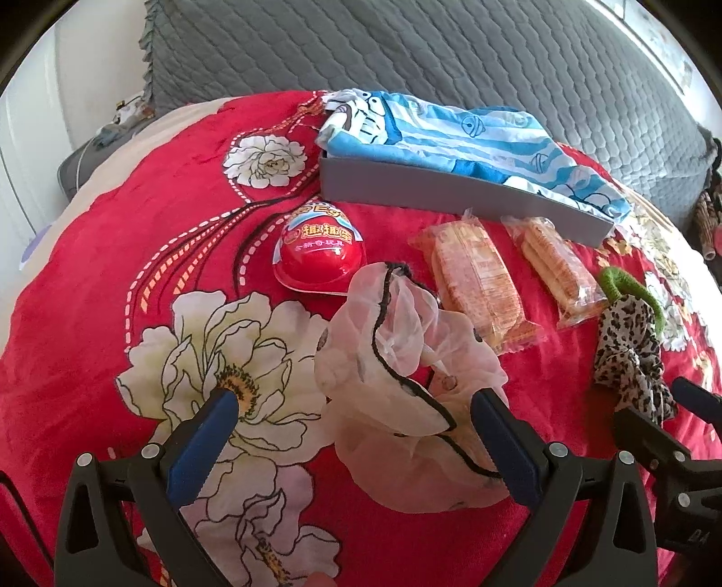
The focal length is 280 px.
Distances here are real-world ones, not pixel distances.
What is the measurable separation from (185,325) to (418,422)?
4.88 inches

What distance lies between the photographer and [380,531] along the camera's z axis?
8.5 cm

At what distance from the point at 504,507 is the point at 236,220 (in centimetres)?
23.1

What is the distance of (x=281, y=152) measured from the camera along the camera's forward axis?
0.813ft

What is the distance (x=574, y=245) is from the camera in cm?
20.8

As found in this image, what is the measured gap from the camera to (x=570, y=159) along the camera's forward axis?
0.235 metres

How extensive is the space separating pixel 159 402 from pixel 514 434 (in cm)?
14.9

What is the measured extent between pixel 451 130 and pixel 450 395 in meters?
0.369

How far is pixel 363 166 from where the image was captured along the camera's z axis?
18.5 centimetres

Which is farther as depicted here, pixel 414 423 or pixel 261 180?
pixel 261 180

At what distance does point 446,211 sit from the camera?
0.693 feet

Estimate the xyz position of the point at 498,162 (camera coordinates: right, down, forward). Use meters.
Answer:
(0.182, -0.188, 0.290)

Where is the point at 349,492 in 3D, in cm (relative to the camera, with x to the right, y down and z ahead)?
(-0.3, 7.3, 9.4)

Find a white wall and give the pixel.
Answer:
(81, 77)

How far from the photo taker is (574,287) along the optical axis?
144 mm

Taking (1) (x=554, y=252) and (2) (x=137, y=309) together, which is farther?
(1) (x=554, y=252)

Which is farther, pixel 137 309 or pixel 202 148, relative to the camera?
pixel 202 148

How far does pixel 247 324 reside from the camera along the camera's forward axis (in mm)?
144
